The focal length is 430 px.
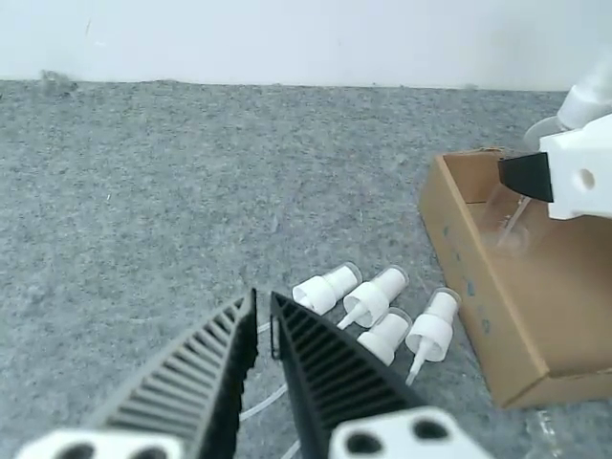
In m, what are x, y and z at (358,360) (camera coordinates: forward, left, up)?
(0.097, -0.012, -0.028)

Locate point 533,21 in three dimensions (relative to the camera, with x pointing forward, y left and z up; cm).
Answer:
(49.6, -26.1, 24.4)

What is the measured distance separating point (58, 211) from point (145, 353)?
0.530 ft

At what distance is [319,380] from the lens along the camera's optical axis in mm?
92

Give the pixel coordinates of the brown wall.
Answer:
(468, 287)

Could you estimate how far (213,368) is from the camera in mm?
94

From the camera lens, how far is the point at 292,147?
17.25 inches

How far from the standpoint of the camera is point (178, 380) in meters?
0.09

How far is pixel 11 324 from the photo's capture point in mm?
305

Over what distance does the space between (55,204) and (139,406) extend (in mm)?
352

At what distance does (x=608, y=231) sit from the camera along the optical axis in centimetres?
36.6

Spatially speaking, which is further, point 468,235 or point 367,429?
point 468,235

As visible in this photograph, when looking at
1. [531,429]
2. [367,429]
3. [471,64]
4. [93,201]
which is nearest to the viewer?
[367,429]

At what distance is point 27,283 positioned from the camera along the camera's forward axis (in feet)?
1.07

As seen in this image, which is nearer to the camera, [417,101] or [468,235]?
[468,235]

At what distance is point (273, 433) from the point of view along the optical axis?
270mm

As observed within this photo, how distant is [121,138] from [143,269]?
0.17m

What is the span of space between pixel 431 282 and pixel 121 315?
236 millimetres
